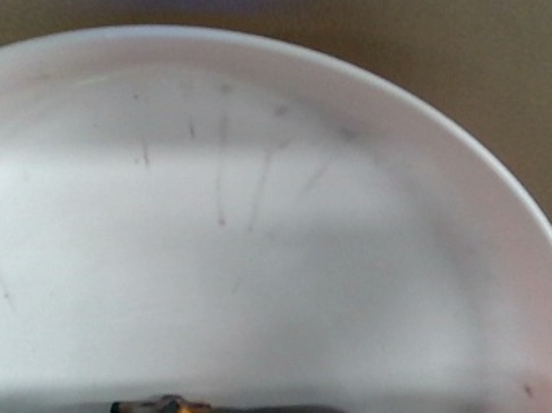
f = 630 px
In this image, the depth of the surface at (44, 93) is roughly 122mm.
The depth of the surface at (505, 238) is 130mm.
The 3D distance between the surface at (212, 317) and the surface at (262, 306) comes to 12mm.
